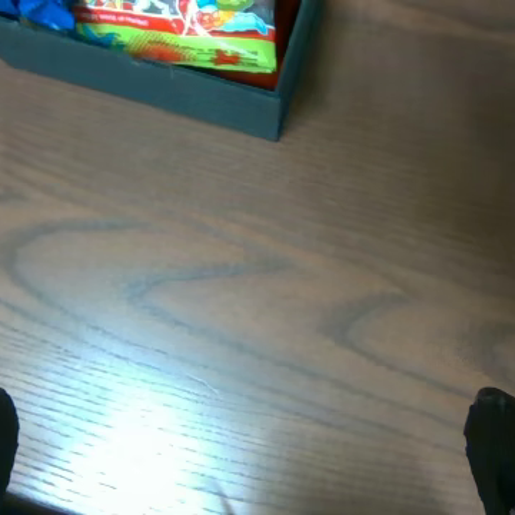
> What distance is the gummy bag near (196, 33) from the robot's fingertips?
0.207 m away.
